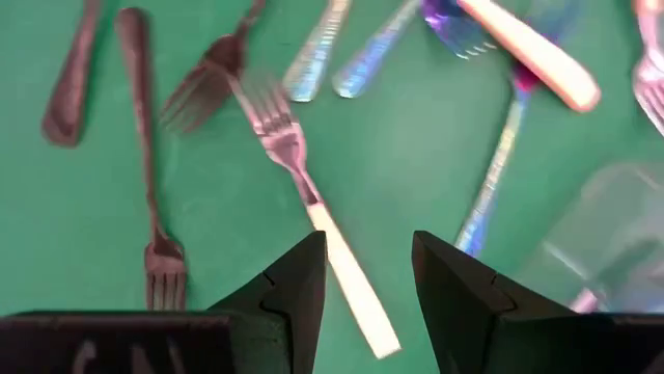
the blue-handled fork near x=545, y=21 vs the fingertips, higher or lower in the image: higher
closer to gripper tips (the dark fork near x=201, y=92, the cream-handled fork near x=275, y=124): the cream-handled fork
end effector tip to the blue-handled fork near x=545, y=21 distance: 21.9 cm
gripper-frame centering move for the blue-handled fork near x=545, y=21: 13.3 cm right; 8.2 cm up
